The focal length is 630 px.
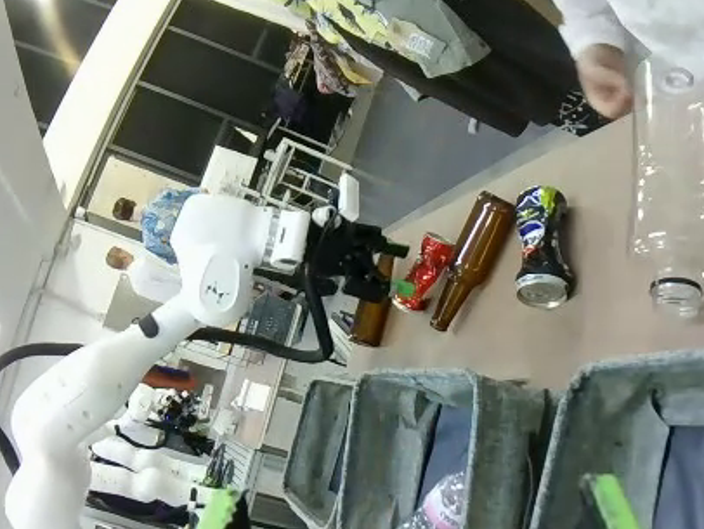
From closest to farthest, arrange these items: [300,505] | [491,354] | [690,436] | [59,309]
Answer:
[690,436]
[491,354]
[300,505]
[59,309]

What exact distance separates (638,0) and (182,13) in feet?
19.239

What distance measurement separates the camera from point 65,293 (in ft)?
16.942

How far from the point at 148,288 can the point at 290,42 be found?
2.801 meters

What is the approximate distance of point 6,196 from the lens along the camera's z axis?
370.5cm

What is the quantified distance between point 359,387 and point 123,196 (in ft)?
15.867

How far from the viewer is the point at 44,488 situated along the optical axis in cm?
66.3

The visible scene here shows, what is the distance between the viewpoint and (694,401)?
40.0 cm

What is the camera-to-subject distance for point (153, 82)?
18.123 feet

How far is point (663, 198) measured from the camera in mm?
442

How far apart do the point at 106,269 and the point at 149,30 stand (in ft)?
7.264

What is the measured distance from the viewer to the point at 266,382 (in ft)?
7.996

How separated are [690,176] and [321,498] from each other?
83.7 cm

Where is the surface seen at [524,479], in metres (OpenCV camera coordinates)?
(0.150, 0.188, 0.509)

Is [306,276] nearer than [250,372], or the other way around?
[306,276]

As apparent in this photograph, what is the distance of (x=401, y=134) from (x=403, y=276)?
3547 millimetres

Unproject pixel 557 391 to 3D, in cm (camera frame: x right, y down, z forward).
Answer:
(20.2, 12.3, 58.2)

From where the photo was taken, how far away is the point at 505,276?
0.755m

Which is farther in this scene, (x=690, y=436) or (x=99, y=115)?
(x=99, y=115)

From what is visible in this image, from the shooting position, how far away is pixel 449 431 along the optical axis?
2.414 ft

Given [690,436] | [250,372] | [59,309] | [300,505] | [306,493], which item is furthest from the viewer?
[59,309]

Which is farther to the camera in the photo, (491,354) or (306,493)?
(306,493)

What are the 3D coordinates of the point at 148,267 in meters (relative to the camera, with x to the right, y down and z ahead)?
(-1.517, 0.009, 4.487)
